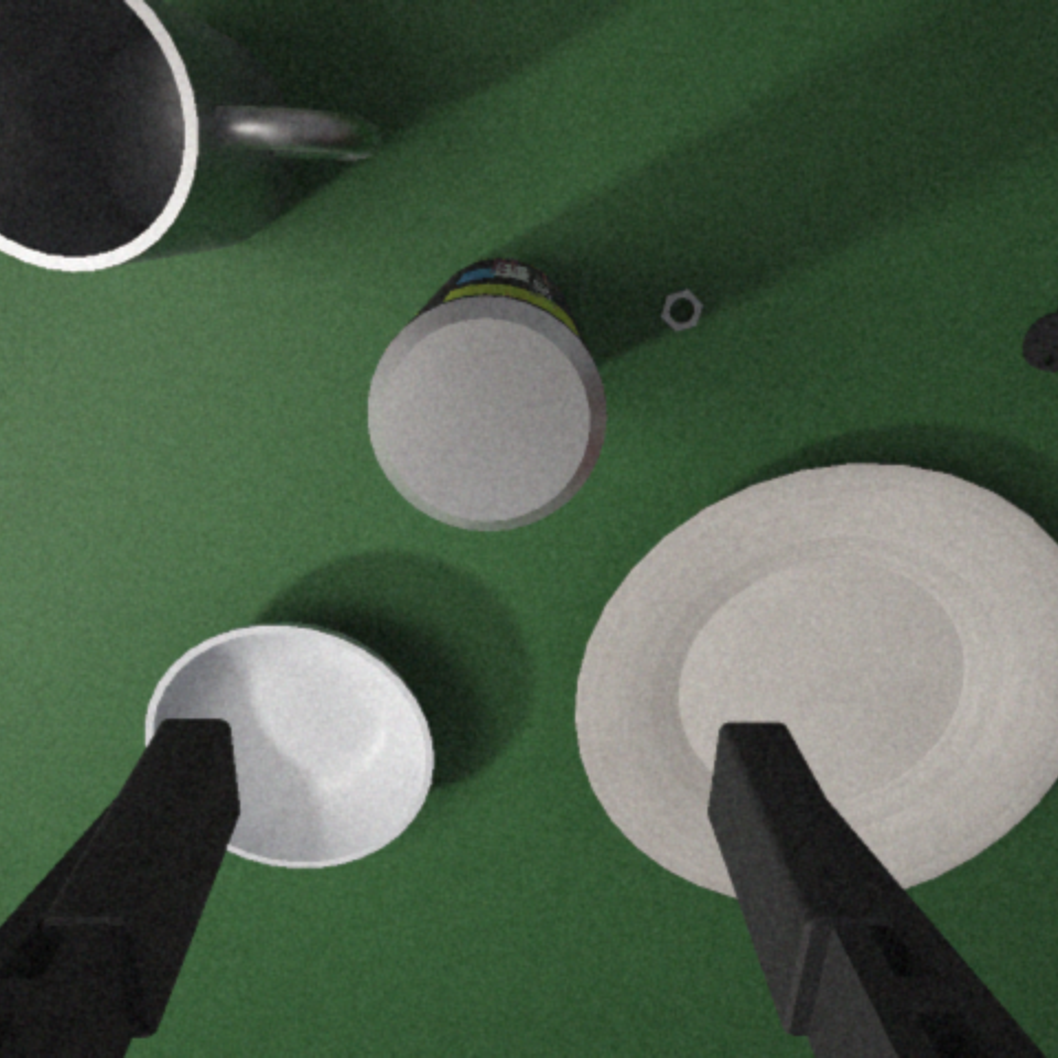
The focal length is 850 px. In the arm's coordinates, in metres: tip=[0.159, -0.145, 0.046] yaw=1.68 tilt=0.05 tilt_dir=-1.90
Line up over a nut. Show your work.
Nut: pixel (693, 311)
Spot straight below the gripper: (495, 519)
Error right in the picture ≈ 0.066 m
Error up in the picture ≈ 0.032 m
Picture right, in the arm's axes = (cos(yaw), sin(yaw)) = (cos(1.68), sin(1.68)) = (-0.109, 0.994)
Picture up, in the arm's axes = (-sin(yaw), cos(yaw)) = (-0.994, -0.109)
Move = error right * picture right + error up * picture up = 0.066 * (-0.109, 0.994) + 0.032 * (-0.994, -0.109) = (-0.039, 0.062) m
Target = tip + move = (0.159, -0.145) + (-0.039, 0.062) = (0.120, -0.083) m
Length of the move = sqrt((-0.039)^2 + 0.062^2) = 0.073 m
Lined up to begin with (within 0.02 m)? 0.073 >= 0.02, so no
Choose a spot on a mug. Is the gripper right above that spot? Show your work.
Mug: pixel (104, 128)
Spot straight below the gripper: (495, 519)
Error right in the picture ≈ -0.135 m
Error up in the picture ≈ 0.087 m
Picture right, in the arm's axes = (cos(yaw), sin(yaw)) = (cos(1.68), sin(1.68)) = (-0.109, 0.994)
Picture up, in the arm's axes = (-sin(yaw), cos(yaw)) = (-0.994, -0.109)
Move = error right * picture right + error up * picture up = -0.135 * (-0.109, 0.994) + 0.087 * (-0.994, -0.109) = (-0.072, -0.144) m
Target = tip + move = (0.159, -0.145) + (-0.072, -0.144) = (0.087, -0.289) m
Length of the move = sqrt((-0.072)^2 + (-0.144)^2) = 0.161 m
Lined up (within 0.02 m)? 0.161 >= 0.02, so no
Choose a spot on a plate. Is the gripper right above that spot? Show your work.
Plate: pixel (849, 649)
Spot straight below the gripper: (495, 519)
Error right in the picture ≈ 0.143 m
Error up in the picture ≈ -0.101 m
Picture right, in the arm's axes = (cos(yaw), sin(yaw)) = (cos(1.68), sin(1.68)) = (-0.109, 0.994)
Picture up, in the arm's axes = (-sin(yaw), cos(yaw)) = (-0.994, -0.109)
Move = error right * picture right + error up * picture up = 0.143 * (-0.109, 0.994) + (-0.101) * (-0.994, -0.109) = (0.085, 0.153) m
Target = tip + move = (0.159, -0.145) + (0.085, 0.153) = (0.244, 0.008) m
Length of the move = sqrt(0.085^2 + 0.153^2) = 0.175 m
Lined up (within 0.02 m)? 0.175 >= 0.02, so no
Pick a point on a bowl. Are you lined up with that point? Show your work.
Bowl: pixel (307, 739)
Spot straight below the gripper: (495, 519)
Error right in the picture ≈ -0.083 m
Error up in the picture ≈ -0.153 m
Picture right, in the arm's axes = (cos(yaw), sin(yaw)) = (cos(1.68), sin(1.68)) = (-0.109, 0.994)
Picture up, in the arm's axes = (-sin(yaw), cos(yaw)) = (-0.994, -0.109)
Move = error right * picture right + error up * picture up = -0.083 * (-0.109, 0.994) + (-0.153) * (-0.994, -0.109) = (0.161, -0.066) m
Target = tip + move = (0.159, -0.145) + (0.161, -0.066) = (0.320, -0.211) m
Length of the move = sqrt(0.161^2 + (-0.066)^2) = 0.174 m
Lined up (within 0.02 m)? 0.174 >= 0.02, so no
